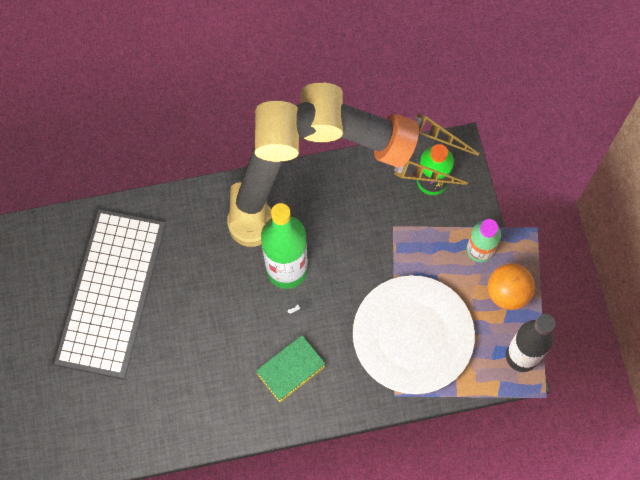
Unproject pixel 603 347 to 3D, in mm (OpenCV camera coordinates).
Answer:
(675, 256, 2709)

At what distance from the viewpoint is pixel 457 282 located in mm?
2077

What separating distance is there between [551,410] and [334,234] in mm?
859

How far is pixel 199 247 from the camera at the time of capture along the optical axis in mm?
2102

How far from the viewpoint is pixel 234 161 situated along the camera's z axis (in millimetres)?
2869

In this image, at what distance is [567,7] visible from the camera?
3.005 m

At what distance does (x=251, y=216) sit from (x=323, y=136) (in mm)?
285

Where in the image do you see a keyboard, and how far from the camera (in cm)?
[110, 294], 205.7 cm

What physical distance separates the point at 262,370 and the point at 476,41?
1331 millimetres

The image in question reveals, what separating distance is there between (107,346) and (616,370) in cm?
127.4

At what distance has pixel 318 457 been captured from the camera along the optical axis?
2630 mm

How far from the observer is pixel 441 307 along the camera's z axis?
80.86 inches

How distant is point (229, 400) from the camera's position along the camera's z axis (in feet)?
6.595

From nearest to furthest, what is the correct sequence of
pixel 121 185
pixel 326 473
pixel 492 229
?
pixel 492 229 → pixel 326 473 → pixel 121 185

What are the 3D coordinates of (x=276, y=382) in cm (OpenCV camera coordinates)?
(-7.6, 24.9, 199.2)

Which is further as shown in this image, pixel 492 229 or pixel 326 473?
pixel 326 473

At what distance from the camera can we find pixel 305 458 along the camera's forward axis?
262.9cm

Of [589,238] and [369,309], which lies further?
[589,238]
